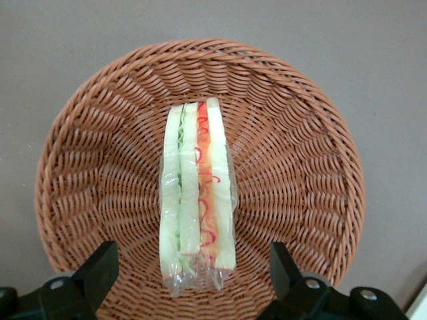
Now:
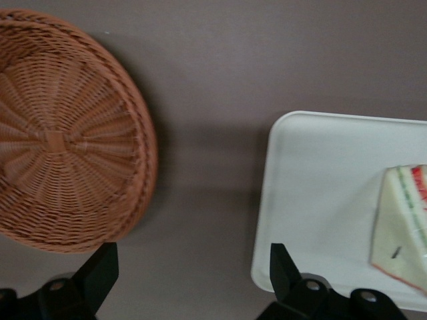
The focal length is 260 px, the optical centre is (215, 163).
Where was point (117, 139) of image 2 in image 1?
[274, 225]
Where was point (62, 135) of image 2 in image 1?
hidden
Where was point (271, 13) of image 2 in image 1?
out of view
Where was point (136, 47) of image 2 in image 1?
hidden
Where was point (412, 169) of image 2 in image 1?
out of view
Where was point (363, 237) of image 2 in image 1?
out of view
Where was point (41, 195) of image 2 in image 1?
[134, 250]
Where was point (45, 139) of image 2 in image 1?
hidden
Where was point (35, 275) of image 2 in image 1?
out of view
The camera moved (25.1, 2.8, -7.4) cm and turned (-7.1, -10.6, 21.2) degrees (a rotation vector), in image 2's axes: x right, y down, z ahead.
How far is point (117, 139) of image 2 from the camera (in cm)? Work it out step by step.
In image 1: (274, 225)
Lens distortion: small
Without the rotation = (274, 225) rotated by (7.1, 10.6, -21.2) degrees = (339, 160)
Shift in x = 339 − 117 = 222 px
Pixels from centre = 339 − 215 = 124 px
Depth = (focal length × move right − pixels from centre × move ahead) / shift = (260 × 25.1 − 124 × (-7.4)) / 222 = (6526 − (-917.6)) / 222 = 7443.6 / 222 = 33.5 cm
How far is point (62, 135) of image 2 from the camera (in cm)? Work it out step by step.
In image 1: hidden, so can't triangulate
Depth ≈ 33.8 cm
